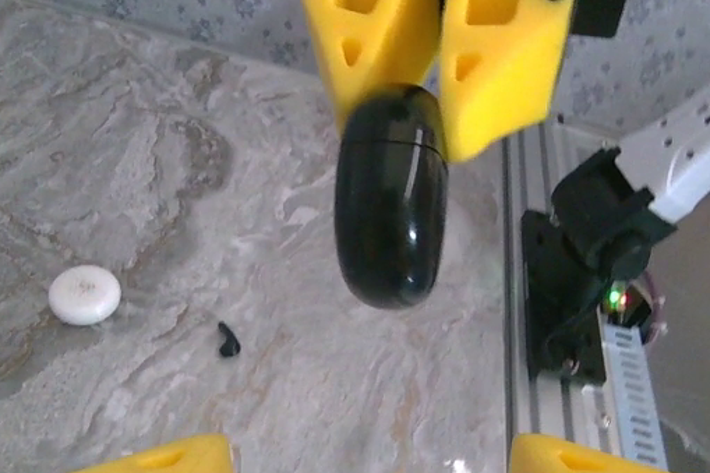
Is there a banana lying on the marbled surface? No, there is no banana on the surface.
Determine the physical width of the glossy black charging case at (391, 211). 0.022 metres
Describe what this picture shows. Yellow gripper fingers are at a glossy black rounded object above a grey marbled surface, where a round white item and a small black piece lie, with black and white mechanical parts on the right.
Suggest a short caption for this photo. Yellow gripper with a glossy black object
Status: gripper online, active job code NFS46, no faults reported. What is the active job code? NFS46
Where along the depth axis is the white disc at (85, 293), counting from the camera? 0.405 metres
